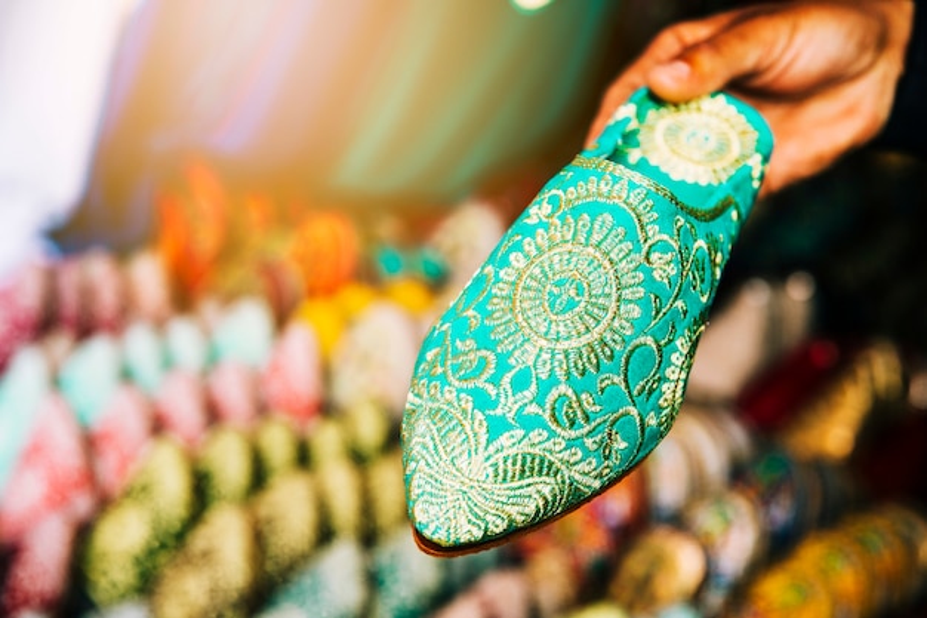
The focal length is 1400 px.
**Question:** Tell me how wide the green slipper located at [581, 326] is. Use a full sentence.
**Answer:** The width of the green slipper located at [581, 326] is 9.8 centimeters.

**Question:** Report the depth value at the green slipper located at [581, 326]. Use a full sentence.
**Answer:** Looking through the camera, the green slipper located at [581, 326] is about 59.0 centimeters away.

